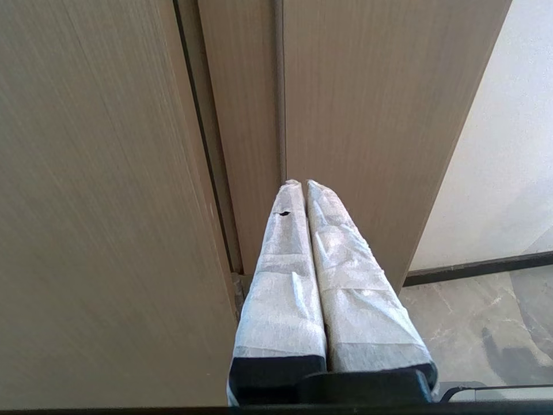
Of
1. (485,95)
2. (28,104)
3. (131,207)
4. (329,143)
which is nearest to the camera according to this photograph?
(28,104)

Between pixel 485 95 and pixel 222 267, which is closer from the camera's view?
pixel 222 267

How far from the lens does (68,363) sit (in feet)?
1.603

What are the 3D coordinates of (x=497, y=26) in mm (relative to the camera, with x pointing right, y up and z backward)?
(170, 139, -289)

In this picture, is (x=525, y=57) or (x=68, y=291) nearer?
(x=68, y=291)

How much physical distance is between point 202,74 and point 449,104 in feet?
0.716

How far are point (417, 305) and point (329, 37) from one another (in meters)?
0.740

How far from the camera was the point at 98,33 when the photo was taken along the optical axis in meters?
0.206

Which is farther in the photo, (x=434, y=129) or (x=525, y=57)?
(x=525, y=57)

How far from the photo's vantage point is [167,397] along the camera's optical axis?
63.7 cm

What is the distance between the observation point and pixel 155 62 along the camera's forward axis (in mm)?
222

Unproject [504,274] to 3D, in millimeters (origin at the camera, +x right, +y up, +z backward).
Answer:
(558, -163, -913)

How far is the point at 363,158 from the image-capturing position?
371 millimetres

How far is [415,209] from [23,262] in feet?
1.347

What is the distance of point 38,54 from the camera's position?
210 millimetres

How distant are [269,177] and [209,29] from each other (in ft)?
0.520

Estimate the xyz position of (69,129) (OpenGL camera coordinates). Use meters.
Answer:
(-0.136, 0.052, -0.246)

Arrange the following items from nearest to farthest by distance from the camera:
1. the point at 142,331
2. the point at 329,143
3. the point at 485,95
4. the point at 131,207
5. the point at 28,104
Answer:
the point at 28,104, the point at 131,207, the point at 329,143, the point at 142,331, the point at 485,95

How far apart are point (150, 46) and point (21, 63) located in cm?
7.4

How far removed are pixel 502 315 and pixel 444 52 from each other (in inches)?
29.69

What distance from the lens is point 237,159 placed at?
373 millimetres

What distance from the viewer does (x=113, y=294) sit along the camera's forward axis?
387mm

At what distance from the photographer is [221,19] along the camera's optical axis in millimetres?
275
